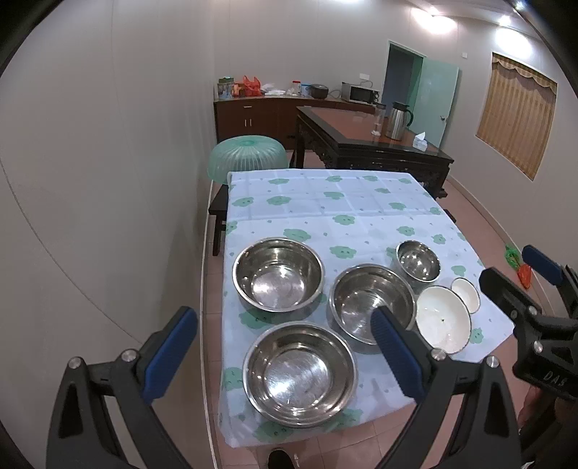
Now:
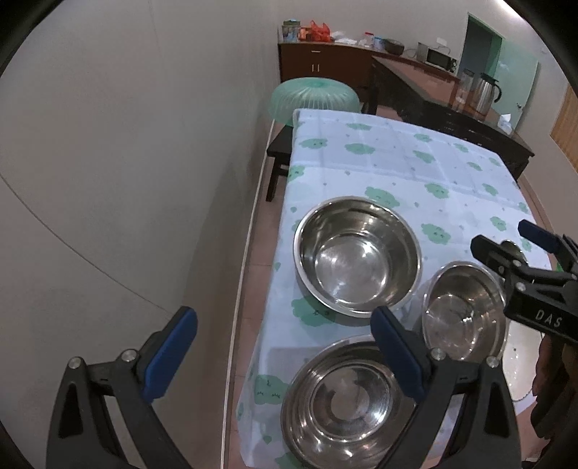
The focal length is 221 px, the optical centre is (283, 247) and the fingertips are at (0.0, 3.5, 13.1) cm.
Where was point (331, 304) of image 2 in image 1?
[266, 308]
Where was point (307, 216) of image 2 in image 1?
[240, 255]
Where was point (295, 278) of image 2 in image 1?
[238, 298]
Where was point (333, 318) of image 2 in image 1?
[270, 321]
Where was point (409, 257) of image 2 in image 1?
[317, 271]
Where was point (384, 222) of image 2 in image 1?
[296, 251]
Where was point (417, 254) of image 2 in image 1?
[321, 268]
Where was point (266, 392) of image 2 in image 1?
[232, 380]
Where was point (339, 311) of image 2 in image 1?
[273, 311]
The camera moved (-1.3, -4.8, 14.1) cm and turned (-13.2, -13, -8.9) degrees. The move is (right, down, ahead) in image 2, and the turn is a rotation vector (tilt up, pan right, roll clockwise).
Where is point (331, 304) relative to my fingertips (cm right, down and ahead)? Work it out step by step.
Match in image 1: (266, 308)
Lens distortion: small
Without the rotation = (266, 308) rotated by (13.2, 13, 8.9) degrees = (311, 256)
Disparity in y = 256 − 304 = -48 px
Pixels from centre = 256 − 247 = 9 px
Depth = (focal length × move down − pixels from centre × move ahead) ÷ disparity = (221 × (-4.8) − 9 × 14.1) ÷ (-48) = (-1060.8 − 126.9) ÷ (-48) = -1187.7 ÷ (-48) = 24.7 cm
Right of the camera ≈ 5.7 cm
Down from the camera ≈ 6.7 cm
Offset = (right, down, depth) − fingertips = (5.7, 6.7, 24.7) − (0.0, 3.5, 13.1) = (5.7, 3.2, 11.6) cm
Between the fingers? no
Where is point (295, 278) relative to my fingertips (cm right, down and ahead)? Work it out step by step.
Match in image 1: (238, 298)
Lens distortion: too large to triangulate
Depth ≈ 31.3 cm
Right of the camera = (x − centre x) × depth ÷ focal length = (295 − 283) × 31.3 ÷ 221 = 1.7 cm
Down from the camera = (y − centre y) × depth ÷ focal length = (278 − 247) × 31.3 ÷ 221 = 4.4 cm
Offset = (right, down, depth) − fingertips = (1.7, 4.4, 31.3) − (0.0, 3.5, 13.1) = (1.7, 0.9, 18.2) cm
Between the fingers? no
